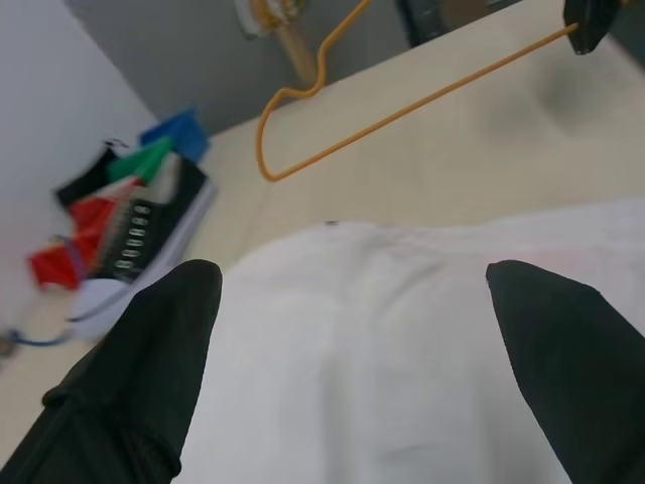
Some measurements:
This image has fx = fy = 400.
Point [426, 277] has a depth from the camera of 9.9 inches.
The range from the camera to point [370, 440] is 7.4 inches.
The 3D distance between point [370, 440] and point [530, 390] comes to 4.9 inches.
